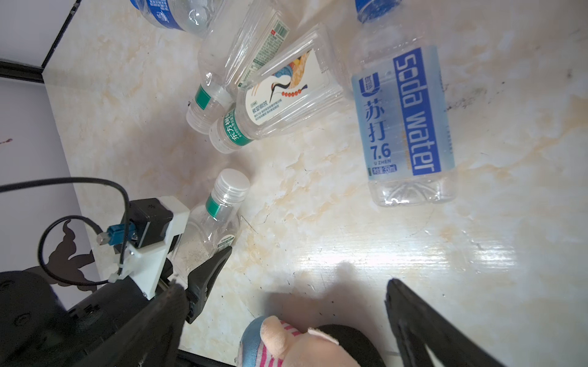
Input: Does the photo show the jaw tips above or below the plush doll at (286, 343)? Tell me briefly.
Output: In the photo, the jaw tips are above the plush doll at (286, 343).
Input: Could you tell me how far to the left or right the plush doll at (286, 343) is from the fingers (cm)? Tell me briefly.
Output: Just about 0.3 cm to the right.
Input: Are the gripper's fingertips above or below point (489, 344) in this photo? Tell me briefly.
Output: The gripper's fingertips appear above point (489, 344) in the photo.
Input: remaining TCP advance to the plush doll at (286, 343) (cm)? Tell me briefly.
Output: Roughly 6.3 cm ahead of the tips.
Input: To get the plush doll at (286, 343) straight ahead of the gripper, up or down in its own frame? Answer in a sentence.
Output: Go down.
